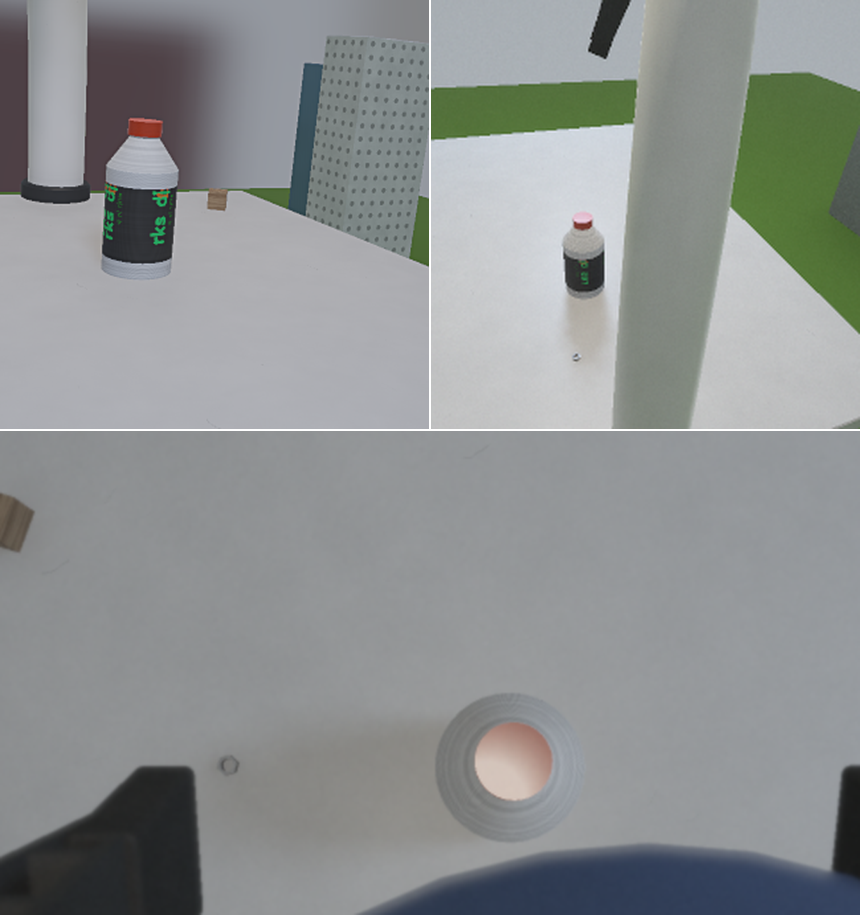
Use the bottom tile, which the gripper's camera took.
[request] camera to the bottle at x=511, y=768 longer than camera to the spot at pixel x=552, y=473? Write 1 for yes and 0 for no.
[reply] 0
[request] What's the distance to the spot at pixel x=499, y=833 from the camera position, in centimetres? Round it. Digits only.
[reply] 40
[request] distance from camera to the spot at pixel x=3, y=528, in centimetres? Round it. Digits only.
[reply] 51
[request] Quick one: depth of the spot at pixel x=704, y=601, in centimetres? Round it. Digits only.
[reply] 51
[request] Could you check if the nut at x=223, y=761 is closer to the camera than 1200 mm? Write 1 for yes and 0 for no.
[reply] 1
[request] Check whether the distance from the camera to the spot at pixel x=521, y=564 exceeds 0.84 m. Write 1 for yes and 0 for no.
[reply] 0
